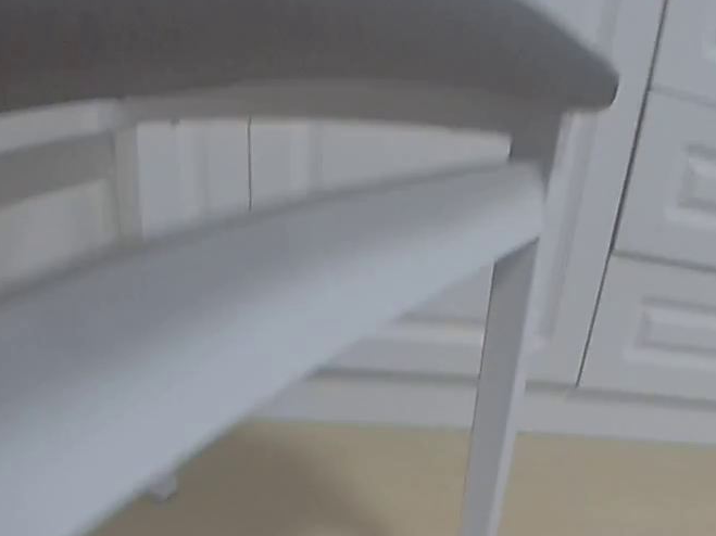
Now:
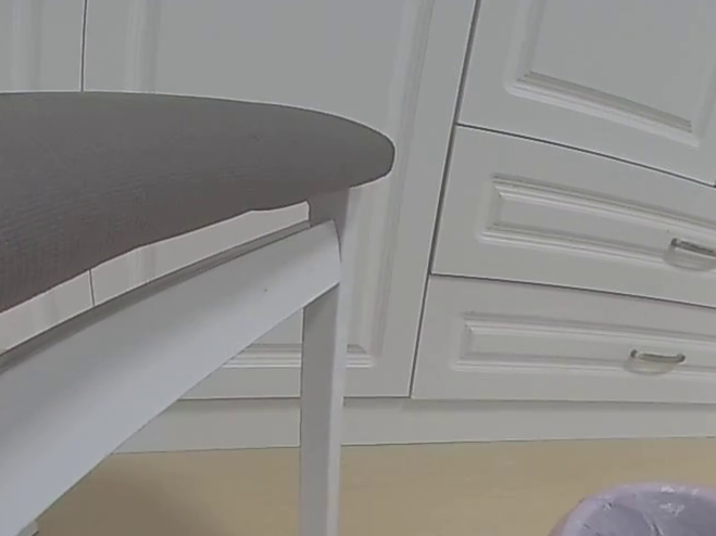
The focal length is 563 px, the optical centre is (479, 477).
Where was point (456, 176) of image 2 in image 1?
[647, 145]
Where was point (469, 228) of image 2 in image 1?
[658, 203]
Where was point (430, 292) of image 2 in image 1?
[611, 271]
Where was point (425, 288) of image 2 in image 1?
[605, 266]
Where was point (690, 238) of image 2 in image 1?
out of view
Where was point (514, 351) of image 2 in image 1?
[694, 343]
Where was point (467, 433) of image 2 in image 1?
[634, 429]
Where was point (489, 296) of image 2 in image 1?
[673, 281]
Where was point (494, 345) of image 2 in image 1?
[674, 335]
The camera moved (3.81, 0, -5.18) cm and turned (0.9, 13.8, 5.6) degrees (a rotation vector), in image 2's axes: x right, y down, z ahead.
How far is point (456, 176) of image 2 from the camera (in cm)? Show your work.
Same point in image 1: (647, 145)
Lens distortion: too large to triangulate
Depth ≈ 61.3 cm
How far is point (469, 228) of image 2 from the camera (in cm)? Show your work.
Same point in image 1: (658, 203)
Lens distortion: too large to triangulate
Depth ≈ 65.8 cm
